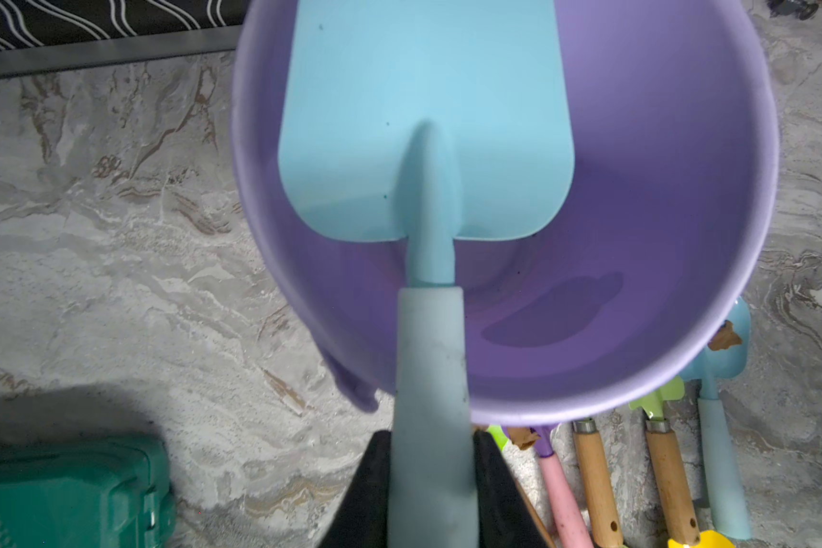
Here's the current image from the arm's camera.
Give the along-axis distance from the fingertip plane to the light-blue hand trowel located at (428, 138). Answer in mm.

52 mm.

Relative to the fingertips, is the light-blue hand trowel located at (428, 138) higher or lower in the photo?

Higher.

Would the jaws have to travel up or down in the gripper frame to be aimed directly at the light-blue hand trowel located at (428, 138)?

Up.

